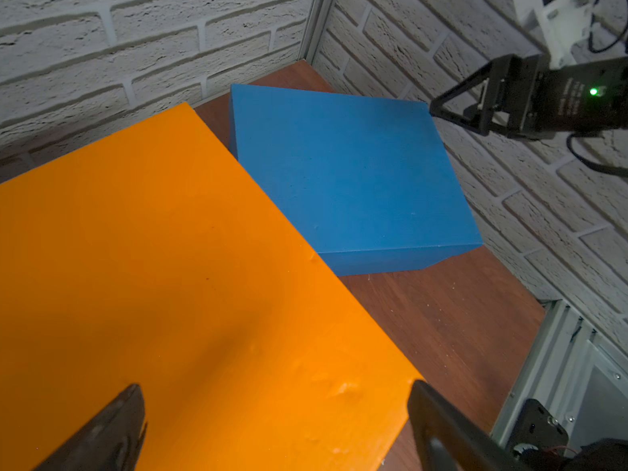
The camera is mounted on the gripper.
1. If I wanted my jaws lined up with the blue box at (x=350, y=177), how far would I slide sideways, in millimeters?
Right by 95 mm.
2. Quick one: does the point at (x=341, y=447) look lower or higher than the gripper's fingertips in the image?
Lower.
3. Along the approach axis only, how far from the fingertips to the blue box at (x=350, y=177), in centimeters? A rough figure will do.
About 29 cm.
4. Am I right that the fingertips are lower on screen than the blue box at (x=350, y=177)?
Yes.
